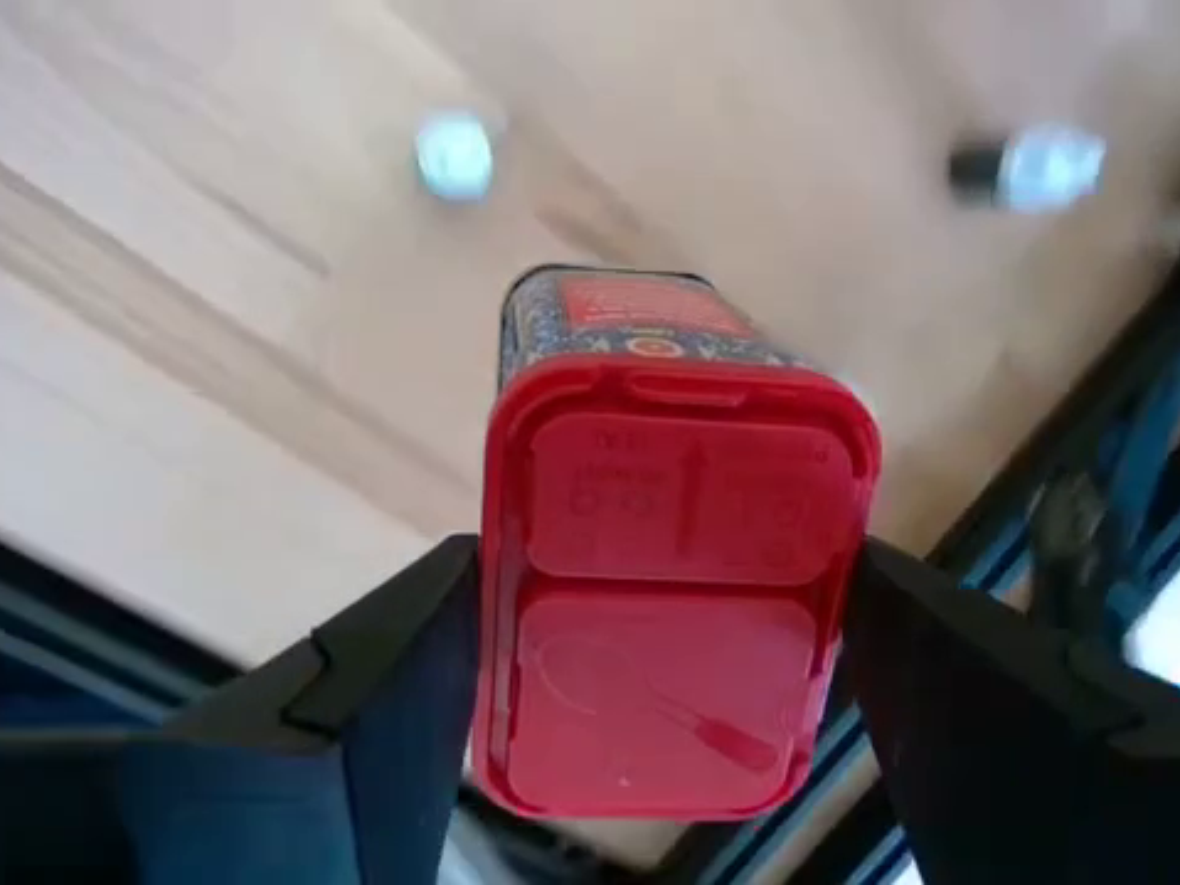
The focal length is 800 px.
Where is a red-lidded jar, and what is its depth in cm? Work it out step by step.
Pixel: (671, 565)
Endpoints: (481, 536), (852, 563)
Size in the image = sqrt((852 - 481)^2 + (563 - 536)^2) = 372 px
True size: about 4.6 cm
Distance = focal length * true size / size in the image = 800 * 4.6 / 372 = 9.9 cm
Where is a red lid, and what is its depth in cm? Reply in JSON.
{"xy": [511, 642], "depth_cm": 10.0}
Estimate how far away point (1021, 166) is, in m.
0.224
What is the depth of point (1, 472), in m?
0.228
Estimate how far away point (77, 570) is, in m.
0.240
